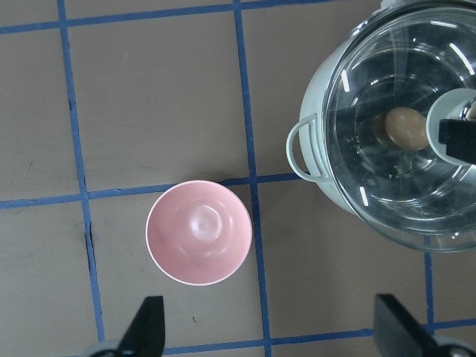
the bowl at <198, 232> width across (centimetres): 13.3
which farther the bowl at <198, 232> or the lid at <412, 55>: bowl
